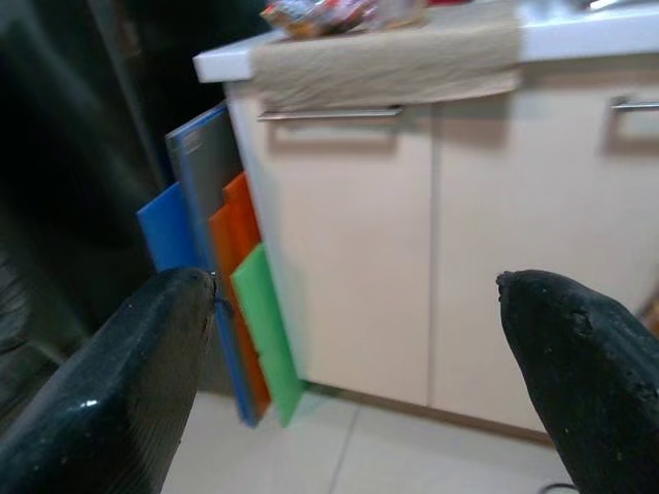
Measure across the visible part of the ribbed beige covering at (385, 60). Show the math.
True size ≈ 30.8 cm
Opposite edges: (254, 77), (519, 44)
Size in pixels = √((519 − 254)² + (77 − 44)²) = 267 px
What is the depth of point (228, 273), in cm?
68.0
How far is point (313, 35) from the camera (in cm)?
51.9
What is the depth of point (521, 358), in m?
0.09
